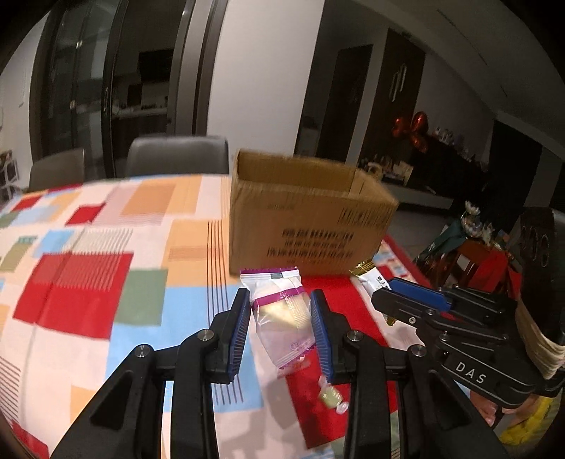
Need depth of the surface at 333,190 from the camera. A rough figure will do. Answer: approx. 0.41 m
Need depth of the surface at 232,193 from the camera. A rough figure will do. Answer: approx. 0.25 m
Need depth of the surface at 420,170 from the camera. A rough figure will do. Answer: approx. 2.47 m
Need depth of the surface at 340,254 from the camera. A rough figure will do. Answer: approx. 0.32 m
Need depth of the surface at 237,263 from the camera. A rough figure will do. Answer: approx. 0.31 m
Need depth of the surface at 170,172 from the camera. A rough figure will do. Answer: approx. 0.63 m
